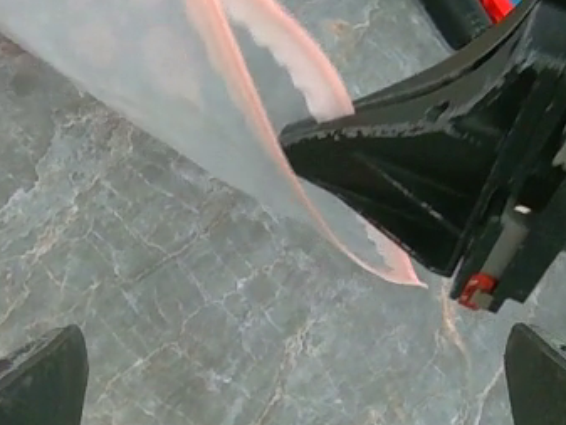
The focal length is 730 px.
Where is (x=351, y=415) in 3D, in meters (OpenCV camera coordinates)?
(0.035, 0.104, 0.365)

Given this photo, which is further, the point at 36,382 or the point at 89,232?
the point at 89,232

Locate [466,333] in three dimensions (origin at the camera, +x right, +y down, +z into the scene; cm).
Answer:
(11.0, 7.3, 42.8)

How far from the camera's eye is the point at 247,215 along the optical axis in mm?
387

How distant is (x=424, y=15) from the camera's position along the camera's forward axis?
54.5 cm

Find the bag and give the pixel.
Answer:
[120, 34]

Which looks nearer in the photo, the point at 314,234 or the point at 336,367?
the point at 336,367

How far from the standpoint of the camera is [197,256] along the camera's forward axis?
36.2 centimetres

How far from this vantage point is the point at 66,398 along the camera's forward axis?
134 mm

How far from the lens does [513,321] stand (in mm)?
452

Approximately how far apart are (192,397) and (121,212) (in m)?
0.09

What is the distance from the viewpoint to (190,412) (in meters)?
0.33

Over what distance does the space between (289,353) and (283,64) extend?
6.58 inches

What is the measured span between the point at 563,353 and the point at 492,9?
47.0cm

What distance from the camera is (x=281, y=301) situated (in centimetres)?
37.4

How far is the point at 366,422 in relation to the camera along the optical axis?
368 mm

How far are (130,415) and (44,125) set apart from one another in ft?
0.47

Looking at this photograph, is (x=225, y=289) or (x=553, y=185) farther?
(x=225, y=289)
